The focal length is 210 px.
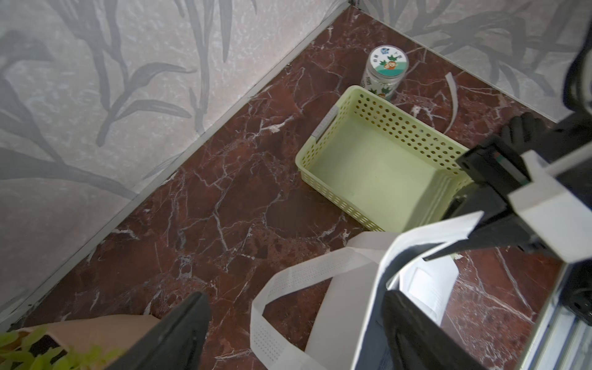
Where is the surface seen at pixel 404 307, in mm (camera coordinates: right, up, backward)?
(42, -45, -80)

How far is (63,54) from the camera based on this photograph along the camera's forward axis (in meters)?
0.27

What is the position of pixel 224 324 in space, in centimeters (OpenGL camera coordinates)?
(-12.8, -24.2, -37.9)

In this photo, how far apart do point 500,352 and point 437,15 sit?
0.72 meters

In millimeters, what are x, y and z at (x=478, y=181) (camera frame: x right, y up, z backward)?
(159, 2, -179)

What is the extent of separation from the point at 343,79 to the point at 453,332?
55.0 cm

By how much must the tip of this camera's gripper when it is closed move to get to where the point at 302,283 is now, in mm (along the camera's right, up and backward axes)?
(9, -57, -142)

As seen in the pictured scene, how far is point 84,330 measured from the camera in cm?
24.5

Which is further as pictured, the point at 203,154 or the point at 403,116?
the point at 203,154

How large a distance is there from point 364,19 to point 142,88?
1.968 ft

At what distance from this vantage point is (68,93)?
0.956ft

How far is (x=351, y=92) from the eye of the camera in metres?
0.42

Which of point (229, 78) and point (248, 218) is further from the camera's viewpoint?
point (229, 78)

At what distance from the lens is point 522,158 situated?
6.40 inches

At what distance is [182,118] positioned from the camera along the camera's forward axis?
1.497 ft

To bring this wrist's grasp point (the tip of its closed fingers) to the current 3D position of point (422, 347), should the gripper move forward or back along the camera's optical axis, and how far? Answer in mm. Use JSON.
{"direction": "back", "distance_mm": 29}

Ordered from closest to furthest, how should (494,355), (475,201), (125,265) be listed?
(475,201) < (494,355) < (125,265)

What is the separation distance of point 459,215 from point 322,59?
515 millimetres

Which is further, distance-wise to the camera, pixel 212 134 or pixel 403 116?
pixel 212 134

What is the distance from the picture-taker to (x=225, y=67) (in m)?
0.47

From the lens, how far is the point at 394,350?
8.5cm

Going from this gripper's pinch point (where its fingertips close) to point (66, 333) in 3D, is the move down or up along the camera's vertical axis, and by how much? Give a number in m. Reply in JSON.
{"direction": "down", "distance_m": 0.105}

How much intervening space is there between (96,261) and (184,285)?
19.7 centimetres

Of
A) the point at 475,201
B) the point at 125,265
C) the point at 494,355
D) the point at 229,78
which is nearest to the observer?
the point at 475,201

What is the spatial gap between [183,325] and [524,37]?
776 mm

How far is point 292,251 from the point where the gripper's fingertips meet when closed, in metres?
0.33

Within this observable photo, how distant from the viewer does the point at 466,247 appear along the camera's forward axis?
17.7 centimetres
